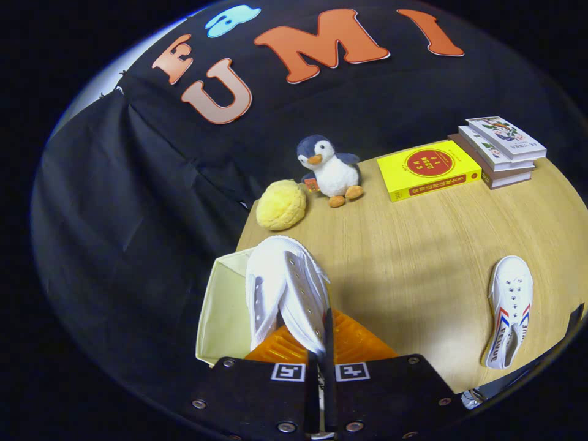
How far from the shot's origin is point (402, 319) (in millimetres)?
271

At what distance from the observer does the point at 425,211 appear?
1.283 feet

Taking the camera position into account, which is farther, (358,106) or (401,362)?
(358,106)

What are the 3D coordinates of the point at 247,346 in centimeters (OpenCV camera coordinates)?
(-11.3, 30.8, 34.6)

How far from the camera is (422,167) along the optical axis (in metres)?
0.43

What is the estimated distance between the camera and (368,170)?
0.59 meters

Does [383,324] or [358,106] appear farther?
[358,106]

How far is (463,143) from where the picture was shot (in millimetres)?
395

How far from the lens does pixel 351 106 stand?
0.56 meters

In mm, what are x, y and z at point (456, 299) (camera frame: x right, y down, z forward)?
(273, 154, 233)

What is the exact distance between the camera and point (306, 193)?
680mm

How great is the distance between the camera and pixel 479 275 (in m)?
0.23

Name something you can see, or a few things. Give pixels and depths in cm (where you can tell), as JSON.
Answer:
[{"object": "open cream fabric storage box", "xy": [221, 306], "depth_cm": 36.0}, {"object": "white canvas lace-up shoe", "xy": [286, 288]}]

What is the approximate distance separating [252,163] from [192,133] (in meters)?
0.35

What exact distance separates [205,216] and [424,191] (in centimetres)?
92.8

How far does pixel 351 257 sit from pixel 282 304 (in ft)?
1.11

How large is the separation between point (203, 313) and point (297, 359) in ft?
1.09

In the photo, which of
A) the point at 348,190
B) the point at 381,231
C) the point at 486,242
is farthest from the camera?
the point at 348,190
